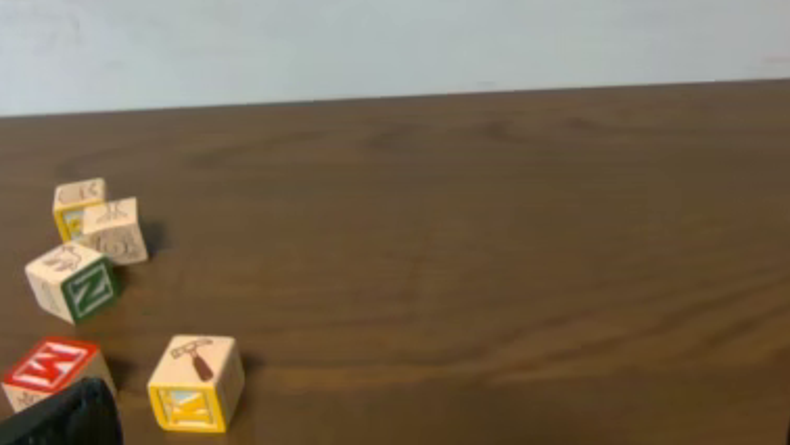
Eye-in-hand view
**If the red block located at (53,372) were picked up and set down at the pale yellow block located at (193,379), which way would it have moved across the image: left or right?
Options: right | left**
right

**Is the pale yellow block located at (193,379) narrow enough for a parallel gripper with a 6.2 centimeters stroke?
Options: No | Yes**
Yes

